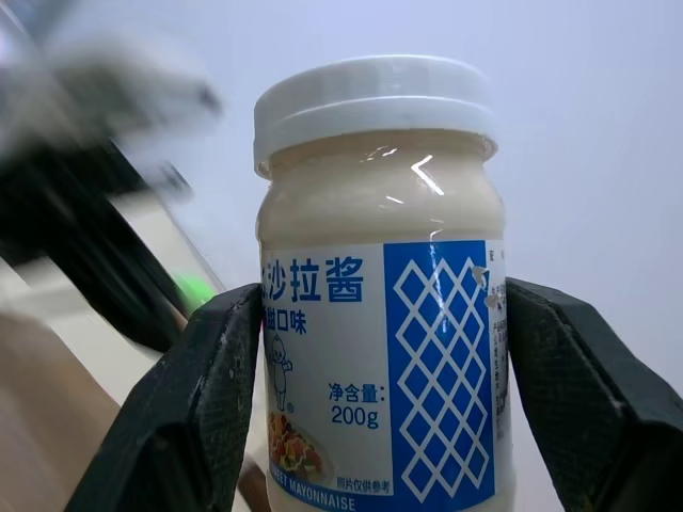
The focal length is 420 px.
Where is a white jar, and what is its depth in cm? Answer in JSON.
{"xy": [380, 218], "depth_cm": 7.3}
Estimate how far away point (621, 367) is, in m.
0.063
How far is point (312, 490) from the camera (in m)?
0.080
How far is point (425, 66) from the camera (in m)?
0.074
